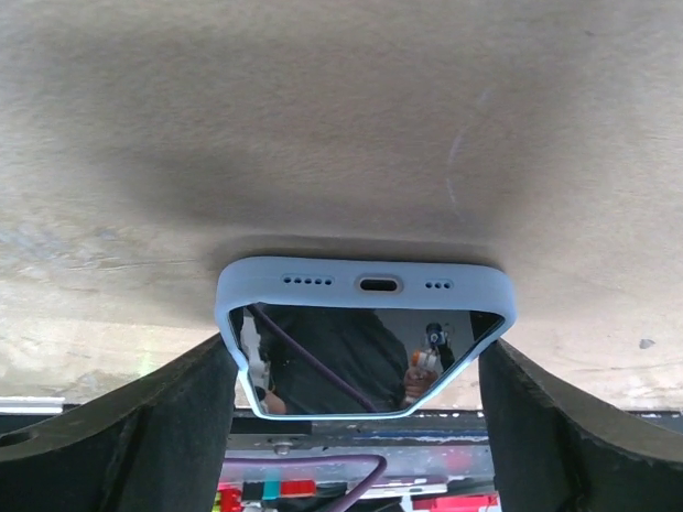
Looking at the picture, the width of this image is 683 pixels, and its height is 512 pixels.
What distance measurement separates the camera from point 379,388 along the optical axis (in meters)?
0.135

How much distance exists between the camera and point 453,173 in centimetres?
8.5

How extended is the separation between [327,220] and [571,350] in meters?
0.138

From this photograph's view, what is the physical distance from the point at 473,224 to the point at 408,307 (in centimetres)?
2.5

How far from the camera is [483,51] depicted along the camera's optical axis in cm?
6.2

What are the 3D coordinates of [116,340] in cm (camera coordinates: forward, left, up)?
(16.7, 7.6, -2.9)

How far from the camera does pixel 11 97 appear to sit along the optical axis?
71 mm

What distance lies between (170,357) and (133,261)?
8.1 cm

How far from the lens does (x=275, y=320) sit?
0.120m

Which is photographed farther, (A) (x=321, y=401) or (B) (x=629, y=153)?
(A) (x=321, y=401)

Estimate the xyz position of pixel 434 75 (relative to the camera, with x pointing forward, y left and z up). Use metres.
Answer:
(0.066, -0.013, 0.025)

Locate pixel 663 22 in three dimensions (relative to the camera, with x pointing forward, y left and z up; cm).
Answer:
(5.7, -4.1, 3.0)

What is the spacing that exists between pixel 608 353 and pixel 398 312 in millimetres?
127

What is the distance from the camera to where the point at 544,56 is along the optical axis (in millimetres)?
62

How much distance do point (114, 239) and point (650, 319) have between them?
0.542 ft

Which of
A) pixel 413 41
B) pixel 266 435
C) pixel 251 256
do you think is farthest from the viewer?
pixel 266 435

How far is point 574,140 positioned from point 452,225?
0.103 feet

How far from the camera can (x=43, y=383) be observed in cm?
21.9

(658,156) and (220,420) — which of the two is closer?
(658,156)

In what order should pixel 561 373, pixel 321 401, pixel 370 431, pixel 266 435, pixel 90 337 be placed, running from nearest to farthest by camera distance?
1. pixel 321 401
2. pixel 90 337
3. pixel 561 373
4. pixel 266 435
5. pixel 370 431

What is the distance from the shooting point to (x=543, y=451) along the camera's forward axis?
0.083 metres

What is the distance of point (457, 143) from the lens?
0.078m

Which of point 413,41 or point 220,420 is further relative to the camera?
point 220,420
